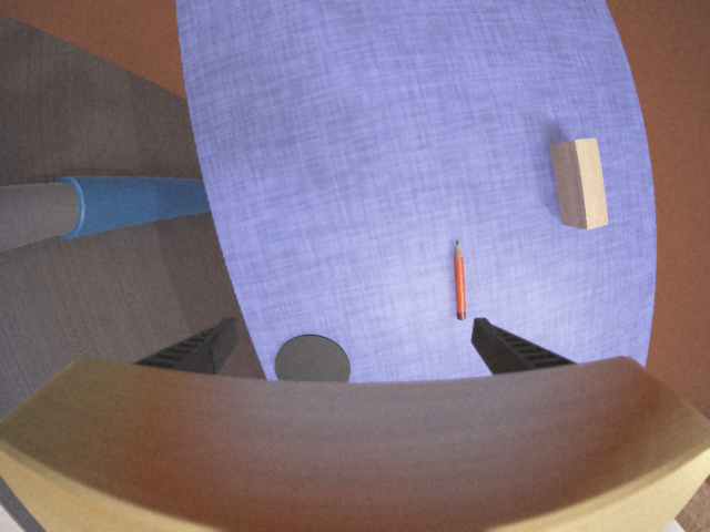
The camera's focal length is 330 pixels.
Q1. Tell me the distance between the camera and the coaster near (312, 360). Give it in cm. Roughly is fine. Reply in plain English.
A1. The image puts the coaster near (312, 360) at a depth of 39 centimetres.

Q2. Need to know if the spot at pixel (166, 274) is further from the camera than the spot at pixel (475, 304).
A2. yes

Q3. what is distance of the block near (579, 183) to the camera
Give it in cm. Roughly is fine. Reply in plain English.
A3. The camera depth at the block near (579, 183) is 30 centimetres.

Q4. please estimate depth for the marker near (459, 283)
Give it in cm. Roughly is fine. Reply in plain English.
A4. Looking through the camera, the marker near (459, 283) is about 37 centimetres away.

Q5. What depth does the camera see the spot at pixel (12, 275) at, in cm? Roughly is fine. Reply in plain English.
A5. The estimated depth of the spot at pixel (12, 275) from the camera is 24 centimetres.

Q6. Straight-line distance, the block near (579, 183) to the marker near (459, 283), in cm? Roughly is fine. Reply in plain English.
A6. distance from the block near (579, 183) to the marker near (459, 283) is roughly 19 centimetres

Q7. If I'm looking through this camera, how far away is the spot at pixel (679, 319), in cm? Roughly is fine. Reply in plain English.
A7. The spot at pixel (679, 319) has a depth from the camera of 112 centimetres.

